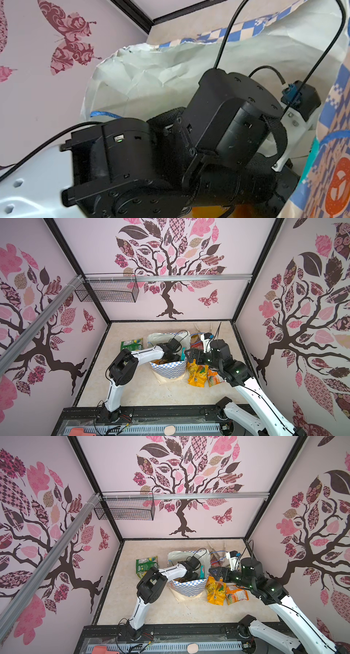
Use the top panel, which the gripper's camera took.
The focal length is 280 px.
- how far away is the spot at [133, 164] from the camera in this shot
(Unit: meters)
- around 0.215m
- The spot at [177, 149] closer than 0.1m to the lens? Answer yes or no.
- no
